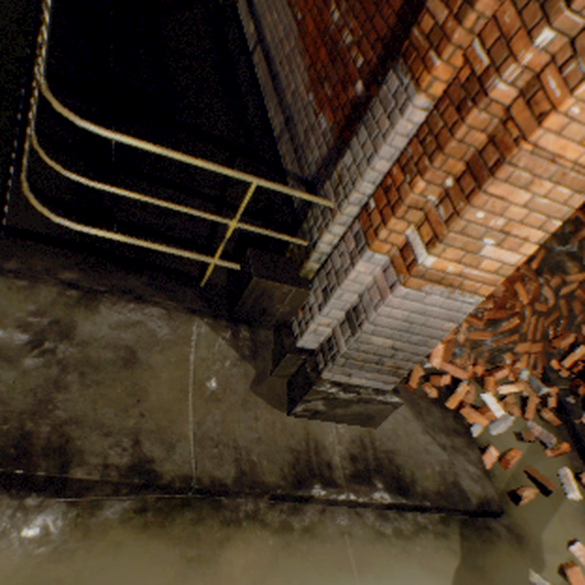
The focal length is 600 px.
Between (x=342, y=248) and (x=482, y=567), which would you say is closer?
(x=342, y=248)

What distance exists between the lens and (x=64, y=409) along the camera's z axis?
12.4 ft

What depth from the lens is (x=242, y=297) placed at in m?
4.60

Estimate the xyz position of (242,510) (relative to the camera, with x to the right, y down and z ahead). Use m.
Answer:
(-0.36, 1.57, 4.08)

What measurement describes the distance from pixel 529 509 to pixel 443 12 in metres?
4.25

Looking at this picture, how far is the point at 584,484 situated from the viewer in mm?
6219

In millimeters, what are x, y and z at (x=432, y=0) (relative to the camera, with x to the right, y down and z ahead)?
(787, -1652, 3952)

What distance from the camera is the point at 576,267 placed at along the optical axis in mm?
7281

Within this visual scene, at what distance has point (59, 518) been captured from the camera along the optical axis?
142 inches

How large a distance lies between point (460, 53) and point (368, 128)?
2.53 feet

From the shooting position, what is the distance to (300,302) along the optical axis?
15.7 ft

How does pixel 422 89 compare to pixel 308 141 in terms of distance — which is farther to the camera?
pixel 308 141

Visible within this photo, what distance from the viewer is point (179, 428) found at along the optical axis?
4134mm

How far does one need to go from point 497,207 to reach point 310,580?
268 centimetres

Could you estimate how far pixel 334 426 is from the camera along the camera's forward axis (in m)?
4.86

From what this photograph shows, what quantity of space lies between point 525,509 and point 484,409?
3.43 feet

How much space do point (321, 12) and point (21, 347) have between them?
4036 millimetres

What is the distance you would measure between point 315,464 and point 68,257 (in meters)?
2.42

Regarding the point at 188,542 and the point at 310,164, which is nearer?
the point at 188,542

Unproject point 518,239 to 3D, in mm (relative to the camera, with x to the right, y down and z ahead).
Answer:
(1357, -282, 3922)

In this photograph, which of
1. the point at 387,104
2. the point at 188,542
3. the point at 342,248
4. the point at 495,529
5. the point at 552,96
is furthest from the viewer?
the point at 495,529

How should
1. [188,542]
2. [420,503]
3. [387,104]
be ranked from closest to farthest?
[188,542], [387,104], [420,503]

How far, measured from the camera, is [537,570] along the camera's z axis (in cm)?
508
